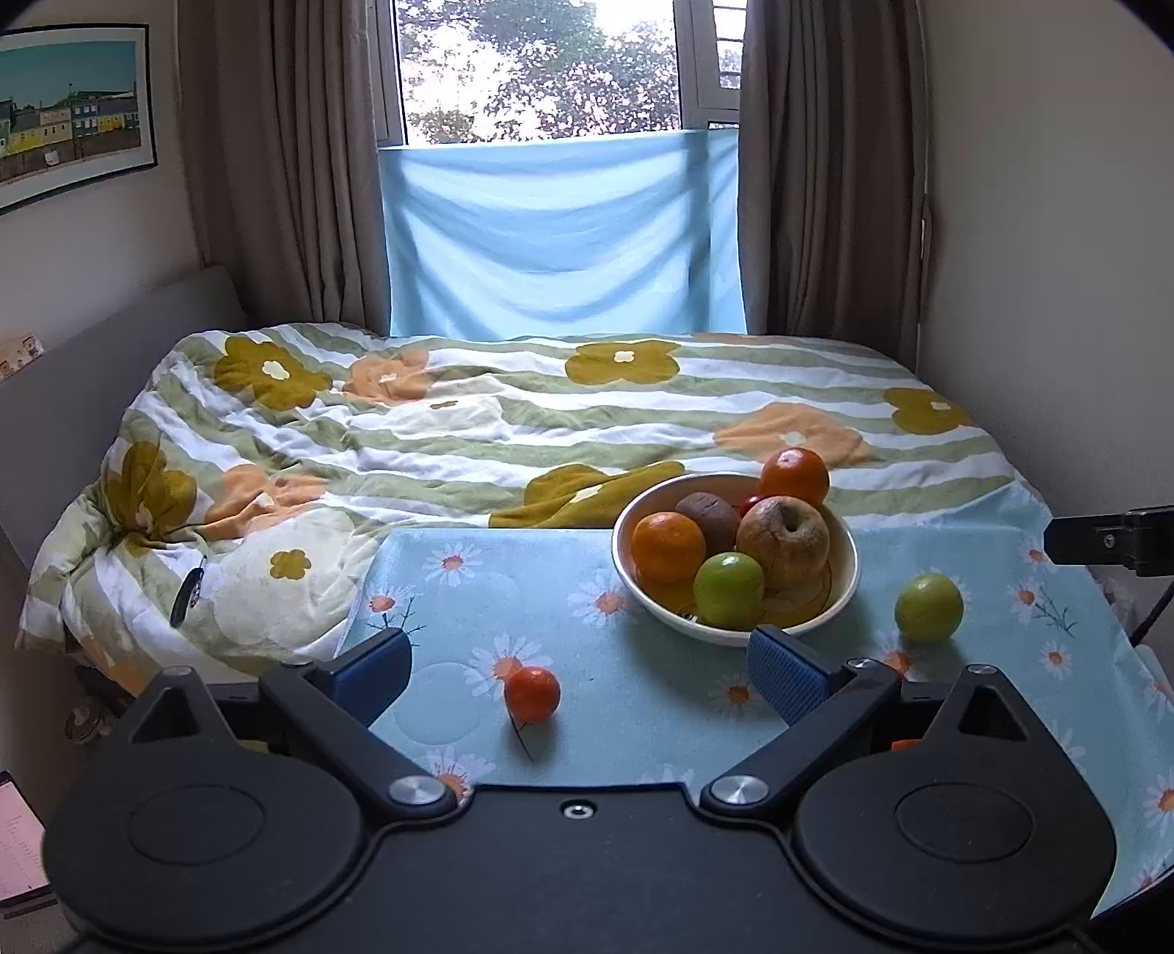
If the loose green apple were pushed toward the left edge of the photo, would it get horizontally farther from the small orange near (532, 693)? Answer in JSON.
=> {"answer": "no"}
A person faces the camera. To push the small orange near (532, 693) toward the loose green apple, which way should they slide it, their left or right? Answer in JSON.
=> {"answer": "left"}
